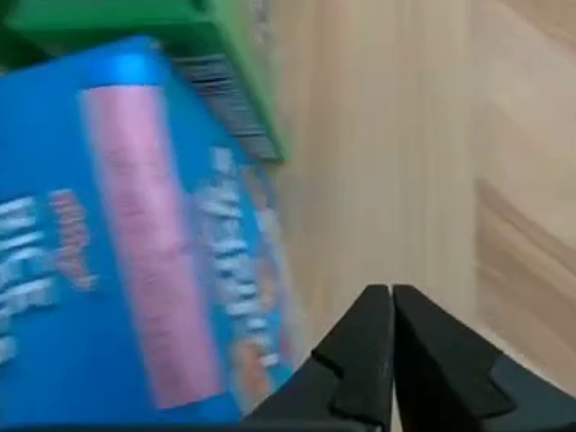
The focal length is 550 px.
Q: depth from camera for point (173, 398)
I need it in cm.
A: Point (173, 398) appears at a camera distance of 9.2 cm.
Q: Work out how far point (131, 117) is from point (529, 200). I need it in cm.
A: The vector from point (131, 117) to point (529, 200) has a length of 20.5 cm.
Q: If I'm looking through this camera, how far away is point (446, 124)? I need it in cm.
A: From the lens, point (446, 124) is about 21.3 cm away.
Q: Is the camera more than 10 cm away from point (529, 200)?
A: yes
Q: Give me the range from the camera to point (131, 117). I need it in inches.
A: From the viewpoint of this photo, point (131, 117) is 3.9 in away.
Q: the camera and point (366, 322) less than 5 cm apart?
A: no
